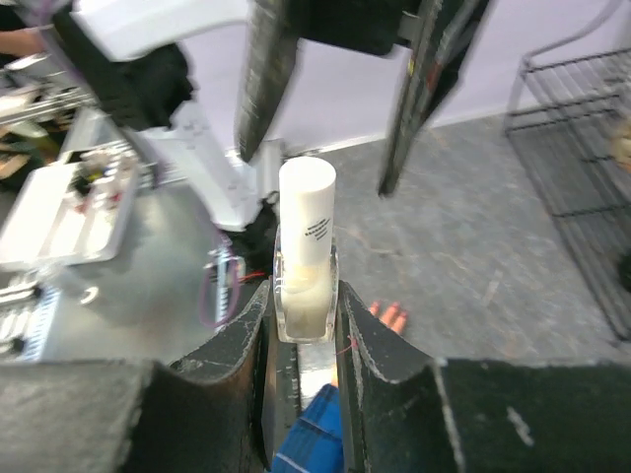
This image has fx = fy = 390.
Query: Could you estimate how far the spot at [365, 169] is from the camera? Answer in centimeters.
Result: 78.4
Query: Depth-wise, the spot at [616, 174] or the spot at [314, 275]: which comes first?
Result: spot at [314, 275]
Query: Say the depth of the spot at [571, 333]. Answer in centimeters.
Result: 53.6
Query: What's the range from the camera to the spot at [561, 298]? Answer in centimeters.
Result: 56.5
